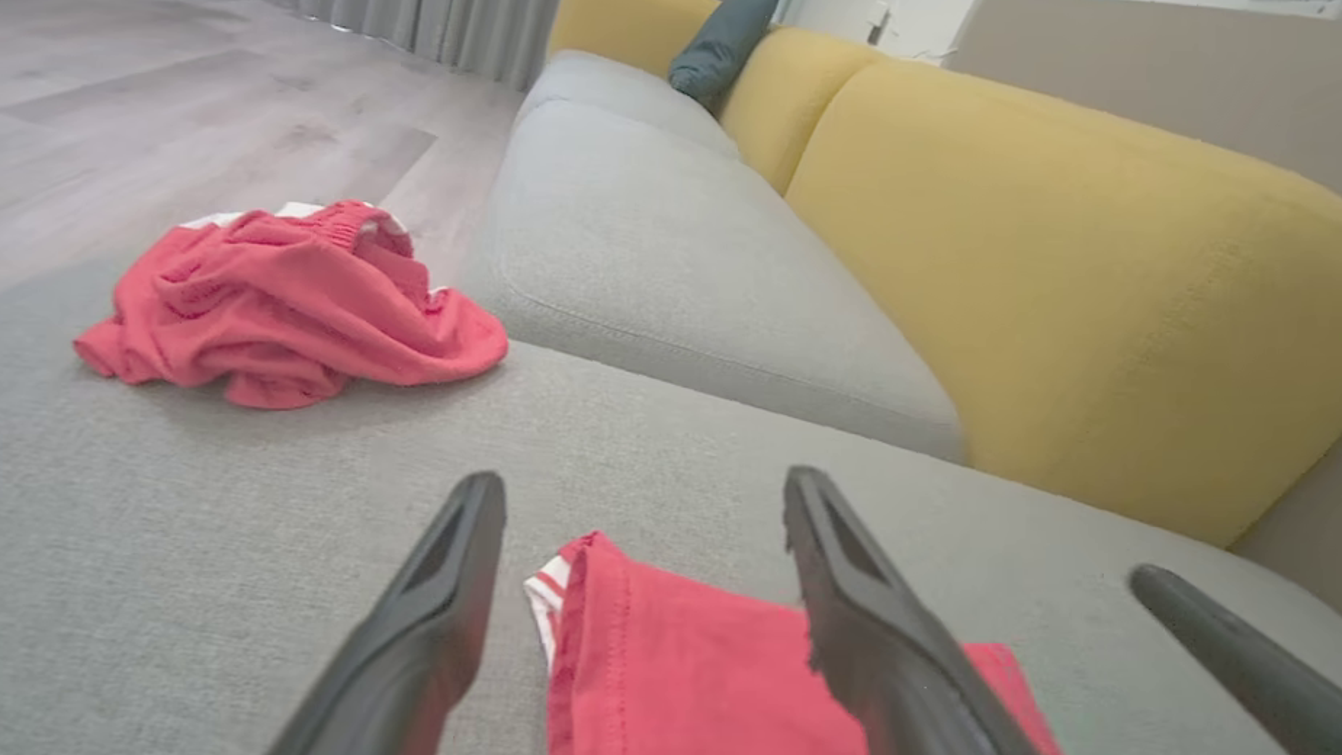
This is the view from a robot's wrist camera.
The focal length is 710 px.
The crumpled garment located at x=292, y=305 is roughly 9.0 centimetres across.
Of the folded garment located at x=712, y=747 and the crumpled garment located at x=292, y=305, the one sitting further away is the crumpled garment.
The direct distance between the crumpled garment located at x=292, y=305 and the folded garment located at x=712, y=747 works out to 25.1 centimetres.
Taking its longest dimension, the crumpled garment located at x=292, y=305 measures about 18.0 centimetres.
